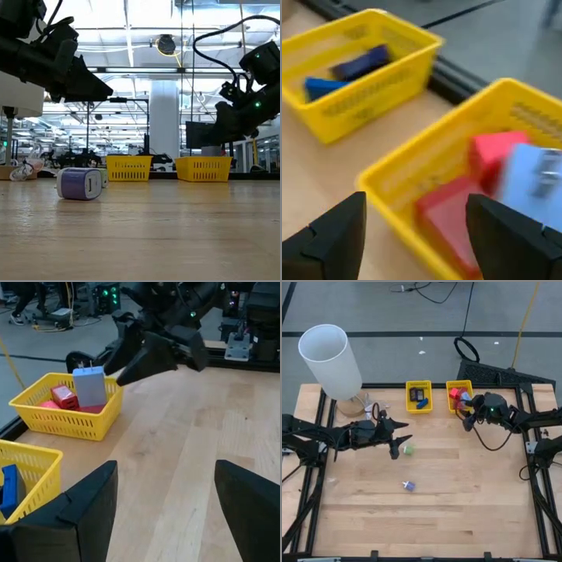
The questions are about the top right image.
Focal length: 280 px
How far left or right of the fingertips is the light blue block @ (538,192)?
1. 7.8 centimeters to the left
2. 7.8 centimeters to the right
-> 2
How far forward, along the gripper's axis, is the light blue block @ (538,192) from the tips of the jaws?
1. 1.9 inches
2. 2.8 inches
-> 1
